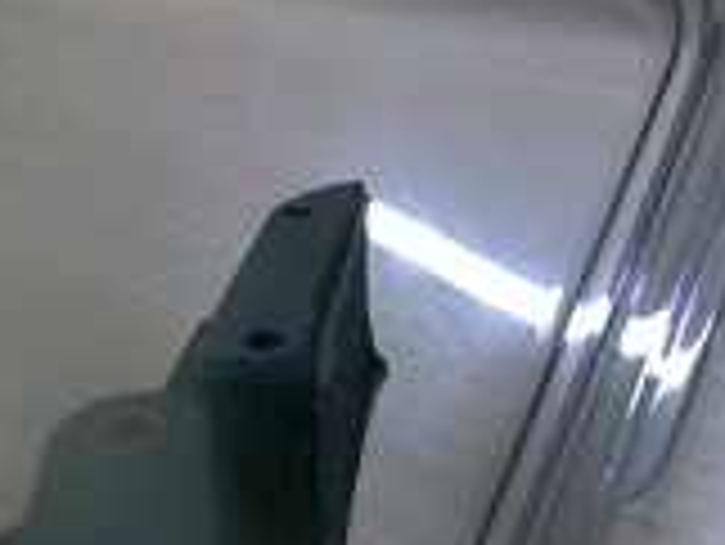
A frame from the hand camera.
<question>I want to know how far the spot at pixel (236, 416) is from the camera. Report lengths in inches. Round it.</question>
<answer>About 3 in.</answer>
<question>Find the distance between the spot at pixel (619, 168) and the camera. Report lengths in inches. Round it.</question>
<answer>About 5 in.</answer>
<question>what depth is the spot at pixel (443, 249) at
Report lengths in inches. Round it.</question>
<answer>About 5 in.</answer>
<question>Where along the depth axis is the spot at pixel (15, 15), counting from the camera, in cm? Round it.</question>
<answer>About 20 cm.</answer>
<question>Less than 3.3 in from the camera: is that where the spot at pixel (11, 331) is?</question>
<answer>No.</answer>
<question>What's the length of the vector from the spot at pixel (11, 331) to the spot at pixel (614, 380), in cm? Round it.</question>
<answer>About 10 cm.</answer>
